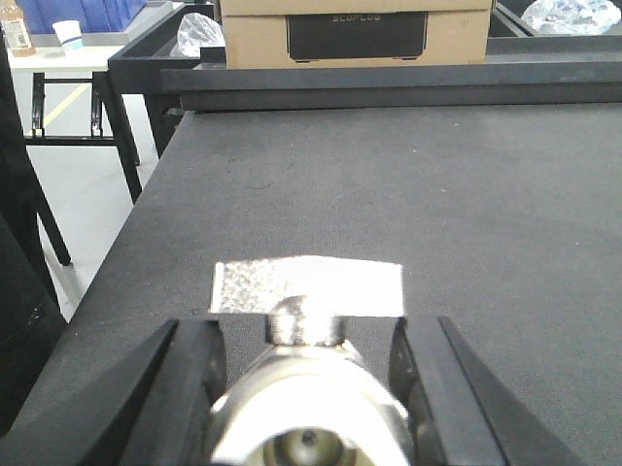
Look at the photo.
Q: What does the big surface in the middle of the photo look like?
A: It is a flat, dark grey surface with a few faint marks on it.
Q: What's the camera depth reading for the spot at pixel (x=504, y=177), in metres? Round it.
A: 0.69
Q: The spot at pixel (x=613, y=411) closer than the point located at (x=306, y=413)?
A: No.
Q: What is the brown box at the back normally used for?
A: Packing, storing or shipping things
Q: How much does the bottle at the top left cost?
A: The photo doesn't show a price, so I can't tell.
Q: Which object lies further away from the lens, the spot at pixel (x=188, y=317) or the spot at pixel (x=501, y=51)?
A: spot at pixel (x=501, y=51)
